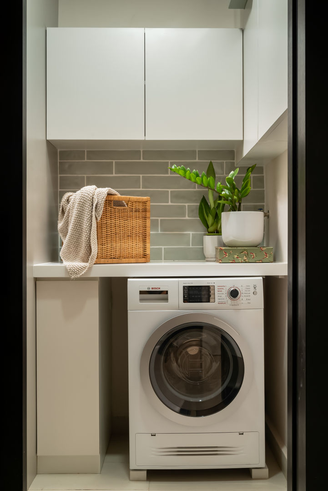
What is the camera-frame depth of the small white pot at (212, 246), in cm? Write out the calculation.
Edge pixels: (213, 234), (213, 261)
Physical span across the line of sight ≈ 15.5 cm
Apparent span = 261 - 234 = 27 px
Focal length ≈ 370 px
Distance = focal length · physical span / apparent span = 370 · 15.5 / 27 = 212.4 cm
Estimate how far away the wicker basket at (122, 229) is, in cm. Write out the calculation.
Edge pixels: (123, 195), (123, 263)
Physical span across the line of sight ≈ 34.2 cm
Apparent span = 263 - 195 = 68 px
Distance = focal length · physical span / apparent span = 370 · 34.2 / 68 = 186.1 cm
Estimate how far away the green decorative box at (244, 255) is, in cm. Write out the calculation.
Edge pixels: (215, 254), (273, 254)
Physical span across the line of sight ≈ 28.2 cm
Apparent span = 273 - 215 = 58 px
Distance = focal length · physical span / apparent span = 370 · 28.2 / 58 = 179.9 cm
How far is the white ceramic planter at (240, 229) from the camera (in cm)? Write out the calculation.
Edge pixels: (221, 229), (263, 229)
Physical span across the line of sight ≈ 21.6 cm
Apparent span = 263 - 221 = 42 px
Distance = focal length · physical span / apparent span = 370 · 21.6 / 42 = 190.3 cm
